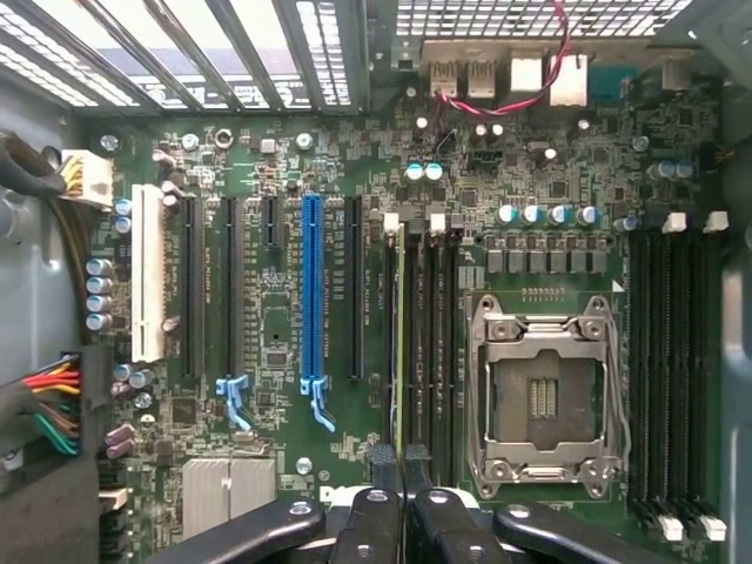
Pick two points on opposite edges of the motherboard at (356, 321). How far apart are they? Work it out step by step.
True span: about 31.8 cm
Opposite edges: (87, 321), (717, 321)
Span in the image = 717 - 87 = 630 px
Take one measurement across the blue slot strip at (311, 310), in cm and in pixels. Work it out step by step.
True span: about 10.9 cm
Opposite edges: (305, 195), (318, 421)
Span in the image = sqrt((318 - 305)^2 + (421 - 195)^2) = 226 px
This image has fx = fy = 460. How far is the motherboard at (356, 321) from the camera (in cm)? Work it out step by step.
Depth = focal length * true span / span in the image = 460 * 31.8 / 630 = 23.2 cm
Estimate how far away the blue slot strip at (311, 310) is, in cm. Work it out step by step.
Depth = focal length * true span / span in the image = 460 * 10.9 / 226 = 22.2 cm
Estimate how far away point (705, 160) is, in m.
0.232
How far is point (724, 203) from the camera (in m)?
0.232
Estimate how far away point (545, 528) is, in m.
0.085
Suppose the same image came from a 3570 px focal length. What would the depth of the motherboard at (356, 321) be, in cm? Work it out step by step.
Depth = focal length * true span / span in the image = 3570 * 31.8 / 630 = 180.2 cm
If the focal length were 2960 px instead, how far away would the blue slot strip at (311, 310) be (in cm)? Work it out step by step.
Depth = focal length * true span / span in the image = 2960 * 10.9 / 226 = 142.8 cm
